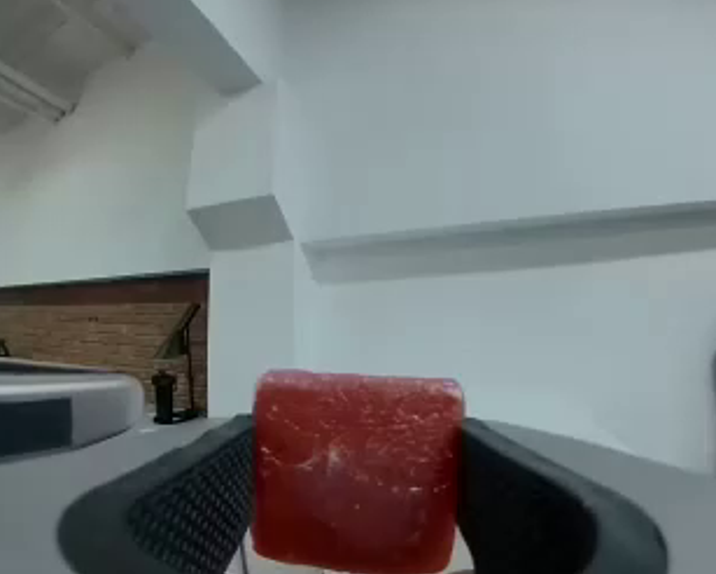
**Question:** Distance, the spot at (654, 197) to the spot at (241, 54) (m)? Return JSON.
**Answer:** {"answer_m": 1.54}

**Question:** Let me know the depth of the spot at (276, 19). (in m) Return JSON.
**Answer:** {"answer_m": 1.33}

**Question:** how far the spot at (446, 458) from the spot at (355, 169)
(in m) Return JSON.
**Answer:** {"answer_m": 1.26}

**Question:** how far is the spot at (169, 171) from the spot at (276, 19) in real life
(in m) Return JSON.
**Answer:** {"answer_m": 0.90}

**Question:** Would you say the spot at (654, 197) or the spot at (169, 171) is farther from the camera? Return JSON.
**Answer:** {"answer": "spot at (169, 171)"}

**Question:** Next: the spot at (446, 458) or the spot at (355, 169), which is closer to the camera? Return JSON.
**Answer:** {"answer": "spot at (446, 458)"}

**Question:** what is distance of the spot at (318, 124) to the camera
(in m) Return JSON.
**Answer:** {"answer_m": 1.33}

